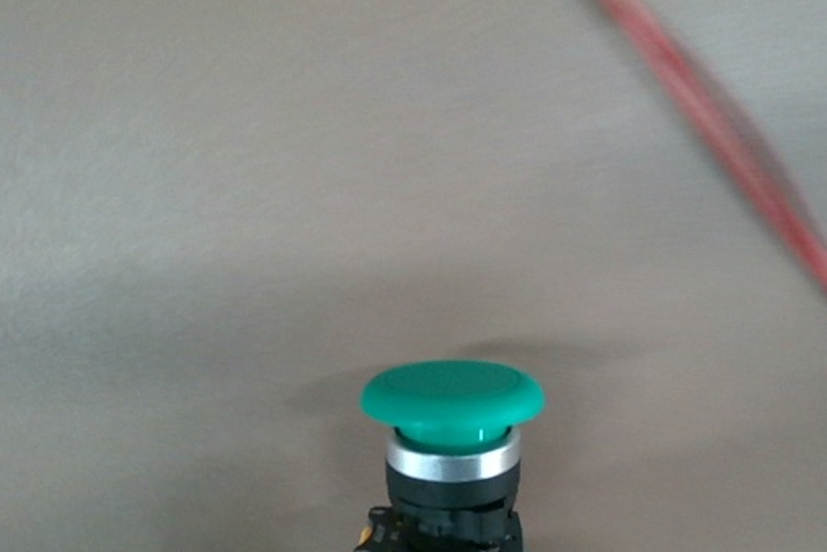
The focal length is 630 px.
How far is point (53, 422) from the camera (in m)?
0.17
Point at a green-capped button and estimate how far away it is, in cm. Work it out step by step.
Location: (446, 405)
Edge pixels: (364, 411), (544, 402)
Size in the image = √((544 − 364)² + (411 − 402)²) = 180 px
Real size ≈ 3.8 cm
Depth = focal length × real size ÷ size in the image = 630 × 3.8 ÷ 180 = 13.3 cm
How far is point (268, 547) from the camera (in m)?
0.18
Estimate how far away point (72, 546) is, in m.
0.18
